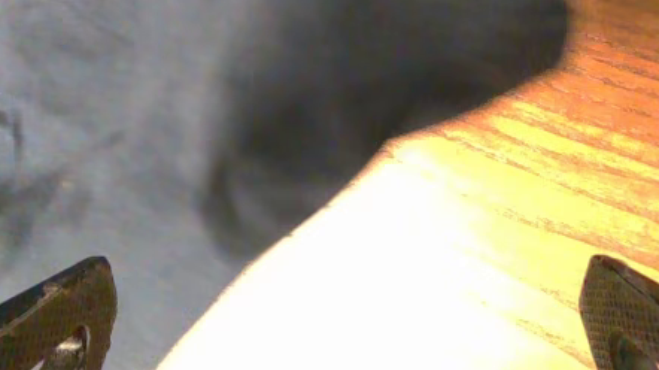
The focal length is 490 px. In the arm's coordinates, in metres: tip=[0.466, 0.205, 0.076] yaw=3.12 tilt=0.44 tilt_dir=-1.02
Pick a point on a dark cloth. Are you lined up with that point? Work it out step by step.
Dark cloth: at (175, 23)
Spot straight below the gripper: (402, 203)
Error right in the picture ~ -0.091 m
Error up in the picture ~ 0.067 m
Picture right, in the arm's axes = (cos(yaw), sin(yaw)) = (cos(3.12), sin(3.12)) = (-1.000, 0.022)
Picture up, in the arm's axes = (-sin(yaw), cos(yaw)) = (-0.022, -1.000)
Move = error right * picture right + error up * picture up = -0.091 * (-1.000, 0.022) + 0.067 * (-0.022, -1.000) = (0.090, -0.069) m
Goal = tip + move = (0.466, 0.205) + (0.090, -0.069) = (0.556, 0.136) m
Distance to move = sqrt(0.090**2 + (-0.069)**2) = 0.113 m
Lined up (within 0.02 m)? 0.113 >= 0.02, so no
